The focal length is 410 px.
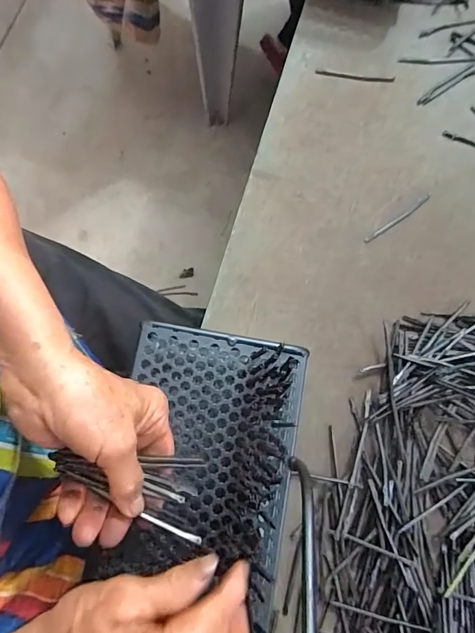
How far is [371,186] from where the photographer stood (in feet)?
1.58

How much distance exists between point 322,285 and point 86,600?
1.121ft

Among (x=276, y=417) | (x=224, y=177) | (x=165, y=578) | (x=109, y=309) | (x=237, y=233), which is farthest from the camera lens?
(x=224, y=177)

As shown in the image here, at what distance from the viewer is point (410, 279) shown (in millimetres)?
459

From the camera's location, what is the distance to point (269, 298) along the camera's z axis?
0.45 metres

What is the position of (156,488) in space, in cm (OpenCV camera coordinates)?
(-5.5, 11.7, 28.1)

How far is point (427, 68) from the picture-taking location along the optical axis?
51.6cm

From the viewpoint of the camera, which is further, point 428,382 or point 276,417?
point 428,382

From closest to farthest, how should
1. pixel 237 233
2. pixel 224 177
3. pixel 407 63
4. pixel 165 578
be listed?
pixel 165 578 < pixel 237 233 < pixel 407 63 < pixel 224 177

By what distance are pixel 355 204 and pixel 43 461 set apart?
0.41 meters

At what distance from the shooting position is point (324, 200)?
1.546 feet

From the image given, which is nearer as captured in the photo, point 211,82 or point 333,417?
point 333,417

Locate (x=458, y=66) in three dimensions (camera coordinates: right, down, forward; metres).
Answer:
(0.278, -0.314, 0.518)

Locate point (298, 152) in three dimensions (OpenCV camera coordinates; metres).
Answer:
(0.071, -0.190, 0.479)

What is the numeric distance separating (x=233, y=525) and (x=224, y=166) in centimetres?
95.8

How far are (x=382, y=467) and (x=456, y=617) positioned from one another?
142 millimetres

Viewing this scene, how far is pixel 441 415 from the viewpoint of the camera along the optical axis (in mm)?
419

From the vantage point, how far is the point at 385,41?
0.51 m

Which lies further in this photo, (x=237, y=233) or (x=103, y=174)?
(x=103, y=174)

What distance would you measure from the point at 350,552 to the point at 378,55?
56.1 centimetres

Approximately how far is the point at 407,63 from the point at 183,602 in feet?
1.99

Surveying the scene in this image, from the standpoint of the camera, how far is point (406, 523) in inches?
15.09

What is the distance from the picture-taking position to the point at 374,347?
436 mm
